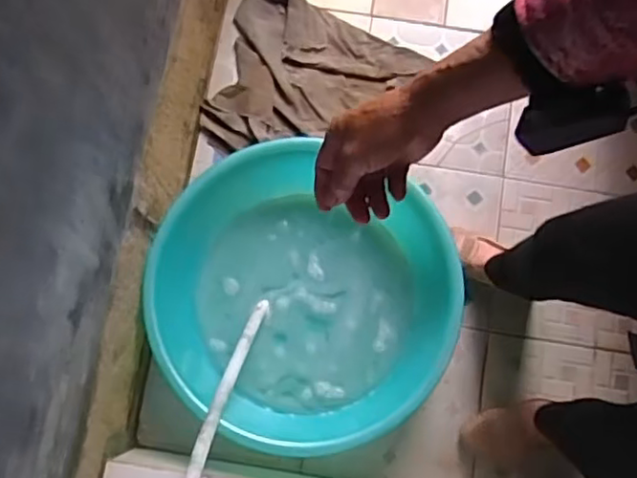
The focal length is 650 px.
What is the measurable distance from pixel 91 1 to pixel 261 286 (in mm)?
610

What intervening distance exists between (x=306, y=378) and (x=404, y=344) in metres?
0.189

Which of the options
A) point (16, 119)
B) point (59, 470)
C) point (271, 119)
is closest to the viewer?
point (16, 119)

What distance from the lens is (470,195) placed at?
50.55 inches

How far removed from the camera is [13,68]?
612 millimetres

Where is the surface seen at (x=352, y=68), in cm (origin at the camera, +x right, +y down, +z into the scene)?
(6.9, -34.5, 132.0)

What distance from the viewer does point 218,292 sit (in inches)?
47.60

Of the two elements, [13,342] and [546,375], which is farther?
[546,375]

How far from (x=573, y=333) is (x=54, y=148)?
37.51 inches

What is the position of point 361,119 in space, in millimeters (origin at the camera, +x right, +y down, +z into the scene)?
(32, -89, 486)

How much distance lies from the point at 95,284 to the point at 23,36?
346mm

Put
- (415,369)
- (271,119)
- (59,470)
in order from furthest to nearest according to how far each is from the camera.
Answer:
(271,119), (415,369), (59,470)

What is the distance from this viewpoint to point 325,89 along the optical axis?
4.305ft

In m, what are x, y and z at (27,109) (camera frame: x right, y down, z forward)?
(-0.289, -0.129, 0.648)

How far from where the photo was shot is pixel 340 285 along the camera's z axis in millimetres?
1213

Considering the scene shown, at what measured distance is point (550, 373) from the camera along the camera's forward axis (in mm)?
1199

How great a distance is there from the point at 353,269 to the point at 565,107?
802mm

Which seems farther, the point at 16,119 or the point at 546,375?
the point at 546,375

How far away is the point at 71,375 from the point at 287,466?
1.526ft

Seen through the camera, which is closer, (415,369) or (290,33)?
(415,369)

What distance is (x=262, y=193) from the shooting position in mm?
1185

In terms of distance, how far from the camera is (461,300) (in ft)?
4.019

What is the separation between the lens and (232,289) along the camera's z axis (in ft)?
3.987
